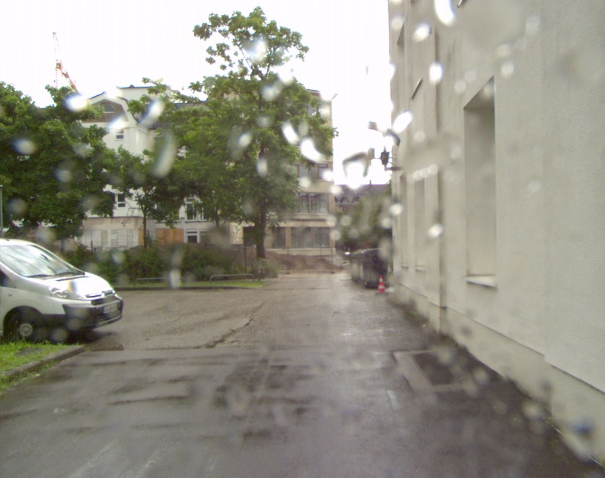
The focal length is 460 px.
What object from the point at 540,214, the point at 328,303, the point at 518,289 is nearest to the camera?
the point at 540,214

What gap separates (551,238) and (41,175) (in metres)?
25.5

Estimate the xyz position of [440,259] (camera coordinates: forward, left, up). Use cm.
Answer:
(705, -219, -34)

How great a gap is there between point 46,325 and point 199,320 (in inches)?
147

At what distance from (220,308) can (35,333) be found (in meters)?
5.58

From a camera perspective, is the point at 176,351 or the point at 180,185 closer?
the point at 176,351

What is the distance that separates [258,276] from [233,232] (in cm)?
2718

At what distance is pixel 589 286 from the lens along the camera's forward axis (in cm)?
285

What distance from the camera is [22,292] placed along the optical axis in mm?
7497

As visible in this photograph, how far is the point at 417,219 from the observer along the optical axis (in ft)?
31.6

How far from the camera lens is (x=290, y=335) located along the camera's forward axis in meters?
8.49

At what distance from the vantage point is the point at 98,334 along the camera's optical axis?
7.94m

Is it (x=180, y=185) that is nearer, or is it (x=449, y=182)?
(x=449, y=182)

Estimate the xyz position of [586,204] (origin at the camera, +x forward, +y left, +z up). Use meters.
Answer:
(2.90, -1.86, 0.22)

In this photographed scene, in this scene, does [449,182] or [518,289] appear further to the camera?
[449,182]

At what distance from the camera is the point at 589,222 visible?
2.85m

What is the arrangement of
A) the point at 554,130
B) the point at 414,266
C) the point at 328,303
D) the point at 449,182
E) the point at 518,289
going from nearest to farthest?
the point at 554,130 < the point at 518,289 < the point at 449,182 < the point at 414,266 < the point at 328,303

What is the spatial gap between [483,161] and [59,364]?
646cm

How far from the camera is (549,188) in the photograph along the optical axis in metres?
3.37

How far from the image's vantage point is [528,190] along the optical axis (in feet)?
13.1

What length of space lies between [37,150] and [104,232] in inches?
1252

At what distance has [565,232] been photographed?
3137mm

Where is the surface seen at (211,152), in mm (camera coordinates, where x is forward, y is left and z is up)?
(27440, 5320, 5078)
